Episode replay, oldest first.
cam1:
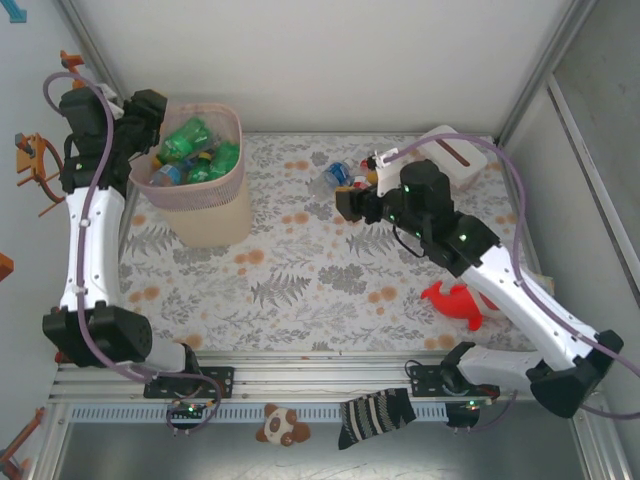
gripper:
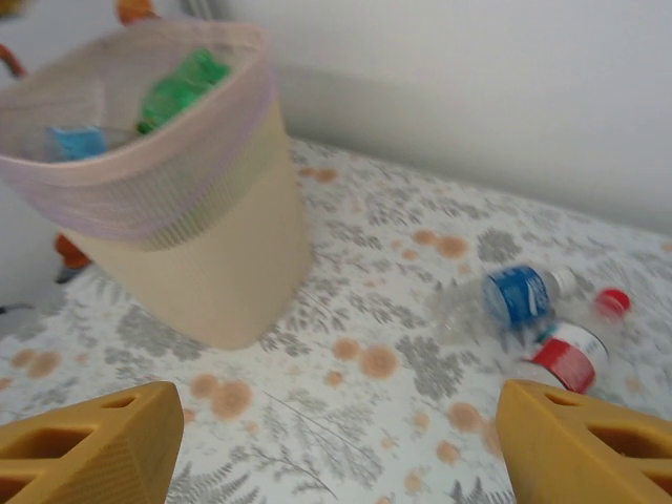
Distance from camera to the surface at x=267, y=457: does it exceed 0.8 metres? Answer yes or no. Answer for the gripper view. no
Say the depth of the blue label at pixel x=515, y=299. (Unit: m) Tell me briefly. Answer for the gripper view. 0.43 metres from the camera.
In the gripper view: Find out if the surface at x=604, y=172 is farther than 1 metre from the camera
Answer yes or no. no
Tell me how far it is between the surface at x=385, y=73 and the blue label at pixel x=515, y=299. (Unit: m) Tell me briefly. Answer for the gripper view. roughly 0.42 metres
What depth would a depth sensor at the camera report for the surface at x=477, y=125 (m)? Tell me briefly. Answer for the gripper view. It's roughly 0.62 metres from the lens.
